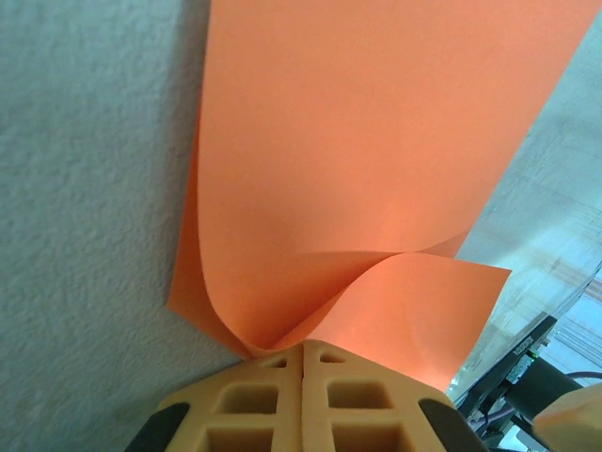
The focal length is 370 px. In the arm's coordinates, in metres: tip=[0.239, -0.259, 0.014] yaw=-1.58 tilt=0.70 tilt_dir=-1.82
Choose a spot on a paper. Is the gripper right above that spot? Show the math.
Paper: at (376, 141)
Spot straight below the gripper: (297, 354)
Gap right in the picture: about 0.019 m
Gap up in the picture: about 0.053 m
Picture right, in the arm's axes = (cos(yaw), sin(yaw)) = (cos(-1.58), sin(-1.58)) = (-0.009, -1.000)
Picture up, in the arm's axes = (-sin(yaw), cos(yaw)) = (1.000, -0.009)
Move = gap right * picture right + gap up * picture up = 0.019 * (-0.009, -1.000) + 0.053 * (1.000, -0.009) = (0.053, -0.019) m
Target = tip + move = (0.239, -0.259) + (0.053, -0.019) = (0.292, -0.278) m
Distance to move = sqrt(0.053^2 + (-0.019)^2) = 0.056 m
Lined up (within 0.02 m)? 0.056 >= 0.02, so no
